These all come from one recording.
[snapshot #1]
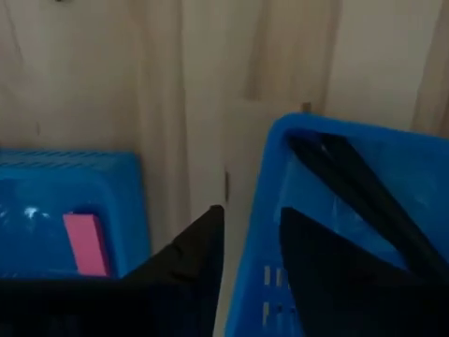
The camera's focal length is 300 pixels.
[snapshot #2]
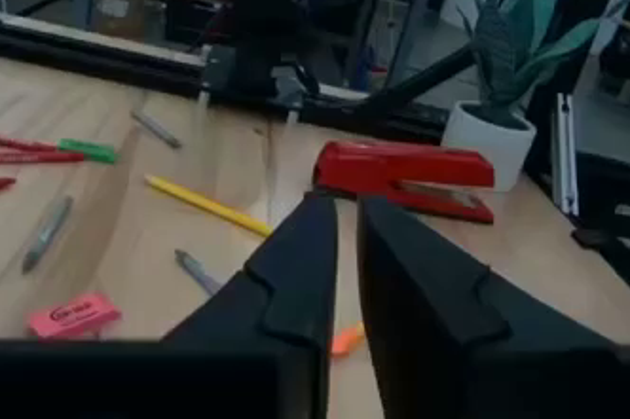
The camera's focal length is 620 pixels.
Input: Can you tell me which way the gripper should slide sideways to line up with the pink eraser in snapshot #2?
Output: Left.
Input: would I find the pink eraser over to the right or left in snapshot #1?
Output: Left.
